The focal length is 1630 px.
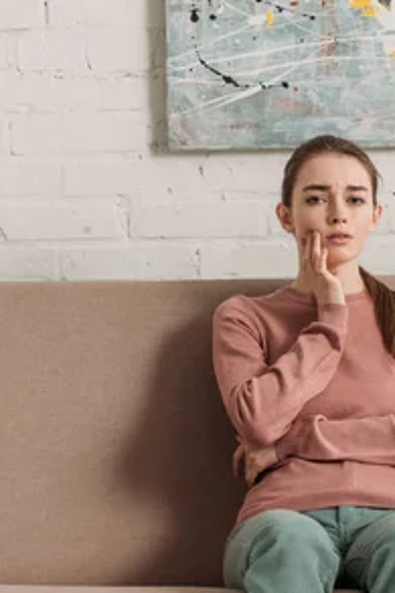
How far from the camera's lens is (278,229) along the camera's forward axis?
310 cm

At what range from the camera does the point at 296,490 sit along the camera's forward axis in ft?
7.71

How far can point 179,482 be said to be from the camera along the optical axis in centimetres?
258

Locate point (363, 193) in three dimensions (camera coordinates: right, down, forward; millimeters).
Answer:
(261, -162, 2568)

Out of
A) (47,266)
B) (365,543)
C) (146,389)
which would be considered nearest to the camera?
(365,543)

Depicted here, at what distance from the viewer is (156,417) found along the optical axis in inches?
103

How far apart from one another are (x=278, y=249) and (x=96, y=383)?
0.62 meters

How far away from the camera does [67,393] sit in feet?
8.60

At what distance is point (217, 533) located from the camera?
8.39 ft

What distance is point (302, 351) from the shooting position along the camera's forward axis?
2428mm

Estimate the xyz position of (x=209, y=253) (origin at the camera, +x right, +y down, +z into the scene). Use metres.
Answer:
(0.02, -0.08, 3.10)

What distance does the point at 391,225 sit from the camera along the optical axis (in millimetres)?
3101

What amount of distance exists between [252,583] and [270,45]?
4.23 ft

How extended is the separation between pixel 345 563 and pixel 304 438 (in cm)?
22

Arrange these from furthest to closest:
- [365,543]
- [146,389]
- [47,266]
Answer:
1. [47,266]
2. [146,389]
3. [365,543]

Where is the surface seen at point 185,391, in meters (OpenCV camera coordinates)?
(-0.02, 0.15, 2.63)

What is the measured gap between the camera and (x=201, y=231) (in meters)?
3.10

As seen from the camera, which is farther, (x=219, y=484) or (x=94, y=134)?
(x=94, y=134)

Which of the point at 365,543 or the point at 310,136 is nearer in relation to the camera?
the point at 365,543

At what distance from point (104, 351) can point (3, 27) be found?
78cm

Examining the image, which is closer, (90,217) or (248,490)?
(248,490)

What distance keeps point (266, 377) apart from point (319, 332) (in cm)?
13

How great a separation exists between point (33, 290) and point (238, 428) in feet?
1.58
